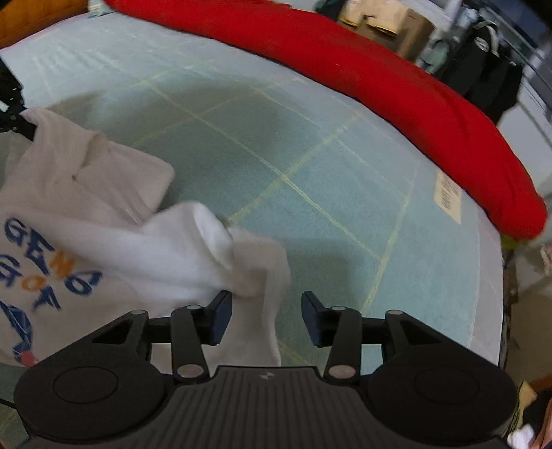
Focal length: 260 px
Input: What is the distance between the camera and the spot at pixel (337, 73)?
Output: About 43.2 cm
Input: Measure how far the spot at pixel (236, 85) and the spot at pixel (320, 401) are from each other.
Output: About 43.2 cm
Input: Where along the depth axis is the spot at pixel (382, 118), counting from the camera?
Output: About 44.2 cm
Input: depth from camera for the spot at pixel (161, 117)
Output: About 27.8 cm
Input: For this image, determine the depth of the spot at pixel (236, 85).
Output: About 36.5 cm
